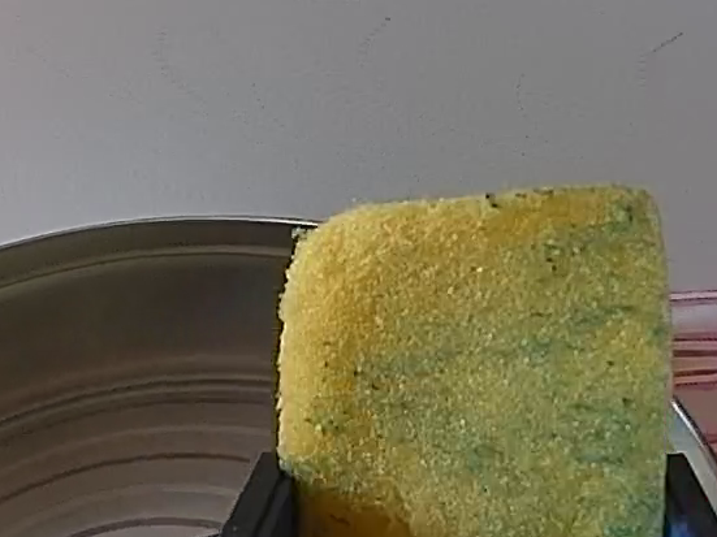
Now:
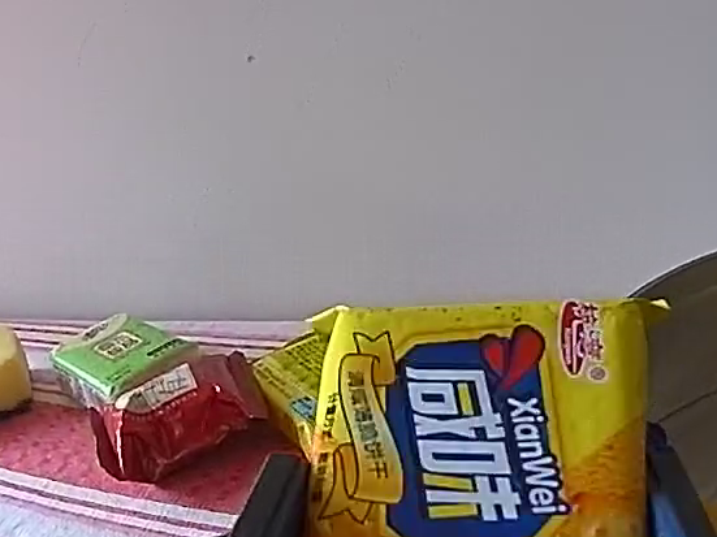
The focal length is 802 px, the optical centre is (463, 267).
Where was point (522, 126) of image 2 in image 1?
out of view
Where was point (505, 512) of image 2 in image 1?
moved
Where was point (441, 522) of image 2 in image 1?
moved
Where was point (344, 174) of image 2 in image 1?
out of view
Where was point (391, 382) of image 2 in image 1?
moved
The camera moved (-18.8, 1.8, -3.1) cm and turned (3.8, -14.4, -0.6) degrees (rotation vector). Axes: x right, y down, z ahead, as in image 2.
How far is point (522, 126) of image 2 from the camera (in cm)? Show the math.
Match in image 1: out of view, so can't triangulate
Estimated depth ≈ 36.0 cm
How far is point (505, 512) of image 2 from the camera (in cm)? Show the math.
Match in image 1: it moved, so can't triangulate
Estimated depth ≈ 10.5 cm
